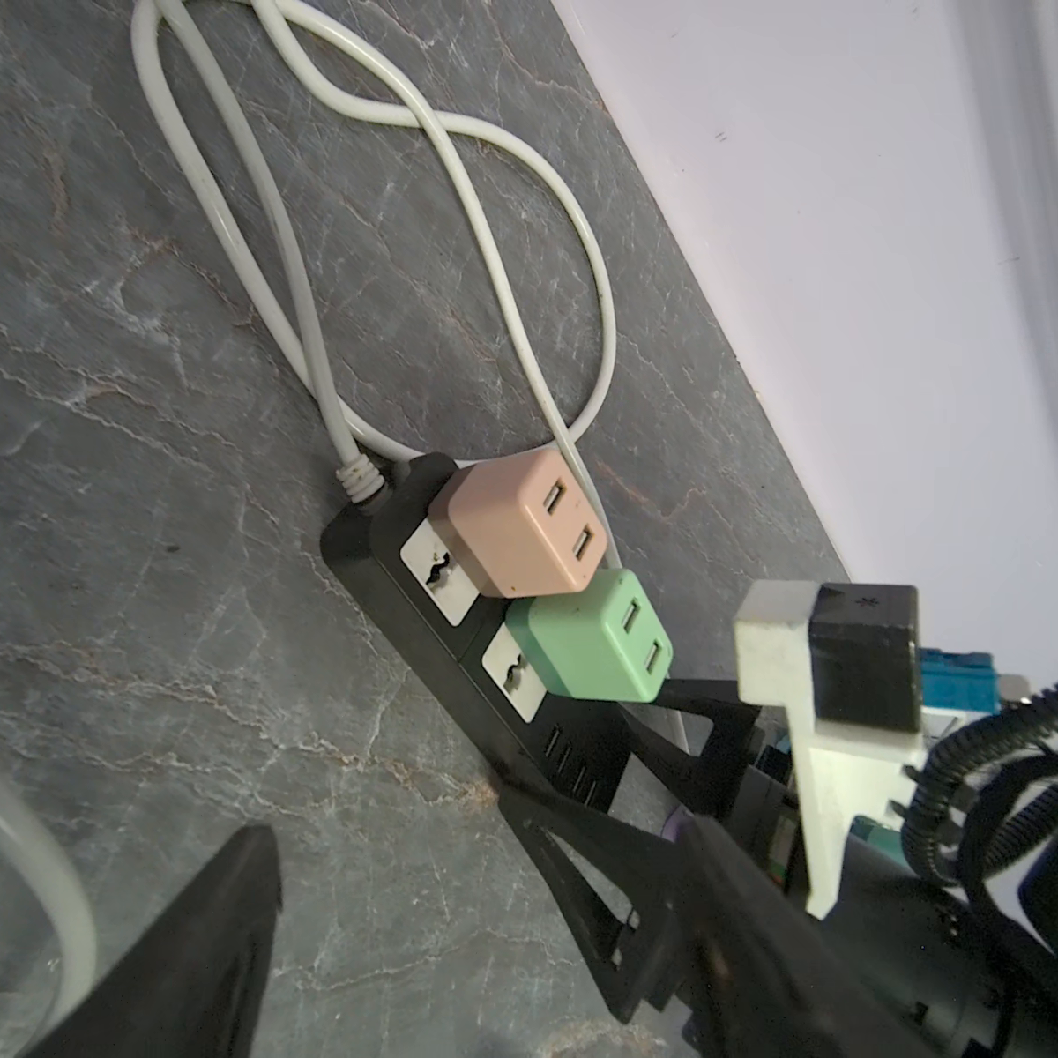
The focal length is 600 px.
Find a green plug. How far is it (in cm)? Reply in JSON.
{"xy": [587, 642], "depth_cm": 20.0}
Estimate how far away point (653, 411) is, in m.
0.373
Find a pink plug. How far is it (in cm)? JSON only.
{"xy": [514, 532], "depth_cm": 18.4}
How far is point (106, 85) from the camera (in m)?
0.182
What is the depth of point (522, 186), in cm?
31.1
